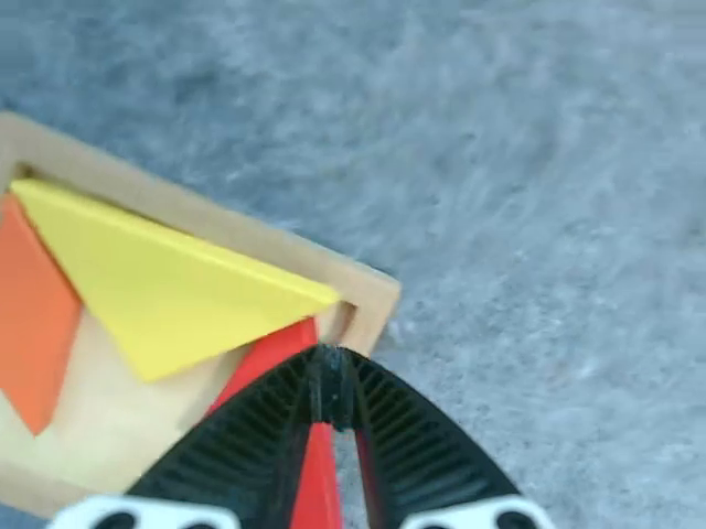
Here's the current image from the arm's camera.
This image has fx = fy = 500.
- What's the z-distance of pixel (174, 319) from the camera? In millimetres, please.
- 154 millimetres
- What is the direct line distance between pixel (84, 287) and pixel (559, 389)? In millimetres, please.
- 155 millimetres
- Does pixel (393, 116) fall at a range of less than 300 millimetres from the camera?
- Yes
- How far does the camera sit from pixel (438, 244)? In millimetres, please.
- 154 millimetres
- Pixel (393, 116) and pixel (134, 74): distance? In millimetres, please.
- 75 millimetres
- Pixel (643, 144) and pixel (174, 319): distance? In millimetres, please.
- 149 millimetres
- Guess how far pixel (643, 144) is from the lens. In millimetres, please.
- 147 millimetres
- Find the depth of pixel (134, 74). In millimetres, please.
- 144 millimetres
